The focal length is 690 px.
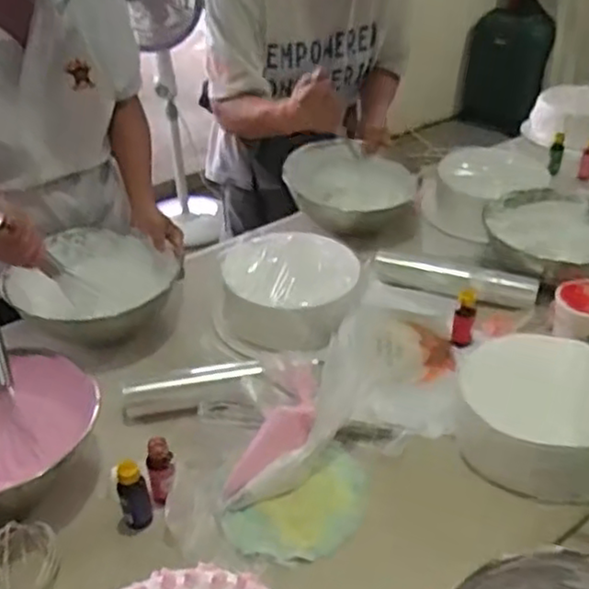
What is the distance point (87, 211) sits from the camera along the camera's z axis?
3.469 feet

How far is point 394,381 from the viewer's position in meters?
0.91

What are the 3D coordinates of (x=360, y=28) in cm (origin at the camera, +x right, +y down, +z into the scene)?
(12.5, -49.8, 133.3)

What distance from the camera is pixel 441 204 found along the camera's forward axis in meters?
1.27

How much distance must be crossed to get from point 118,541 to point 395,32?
1069 mm

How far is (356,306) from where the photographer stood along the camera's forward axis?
3.206ft

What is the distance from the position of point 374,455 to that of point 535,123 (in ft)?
3.55

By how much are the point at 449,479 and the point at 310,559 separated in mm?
171

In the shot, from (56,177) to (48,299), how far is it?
0.21 meters

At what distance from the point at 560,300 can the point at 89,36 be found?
0.78 m

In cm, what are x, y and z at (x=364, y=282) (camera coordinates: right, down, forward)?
(10.2, -1.6, 100.4)

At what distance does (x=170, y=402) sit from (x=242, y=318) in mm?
182

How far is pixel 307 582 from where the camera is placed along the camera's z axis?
2.190 ft

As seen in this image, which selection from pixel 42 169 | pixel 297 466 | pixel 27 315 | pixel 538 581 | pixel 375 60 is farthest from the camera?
pixel 375 60

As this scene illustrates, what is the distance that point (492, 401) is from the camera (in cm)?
78.6

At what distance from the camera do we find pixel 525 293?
40.54 inches

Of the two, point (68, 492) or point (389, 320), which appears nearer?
point (68, 492)

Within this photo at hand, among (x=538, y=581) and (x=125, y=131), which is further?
(x=125, y=131)

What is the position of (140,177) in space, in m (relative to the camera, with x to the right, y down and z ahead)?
(-0.245, -0.184, 1.125)

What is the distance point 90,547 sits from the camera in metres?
0.72

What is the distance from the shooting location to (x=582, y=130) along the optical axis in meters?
1.49

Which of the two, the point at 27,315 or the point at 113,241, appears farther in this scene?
the point at 113,241

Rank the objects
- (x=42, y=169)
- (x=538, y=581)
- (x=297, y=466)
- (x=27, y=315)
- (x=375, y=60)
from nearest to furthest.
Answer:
(x=538, y=581) → (x=297, y=466) → (x=27, y=315) → (x=42, y=169) → (x=375, y=60)
